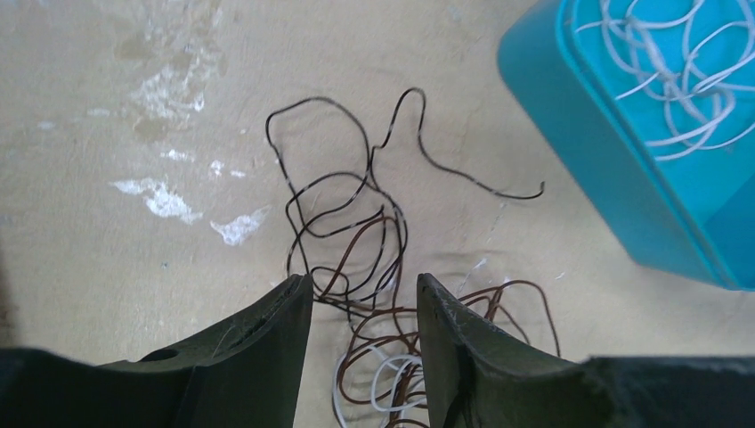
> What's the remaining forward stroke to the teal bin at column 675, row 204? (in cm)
4.8
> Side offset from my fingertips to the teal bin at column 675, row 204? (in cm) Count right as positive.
15.0
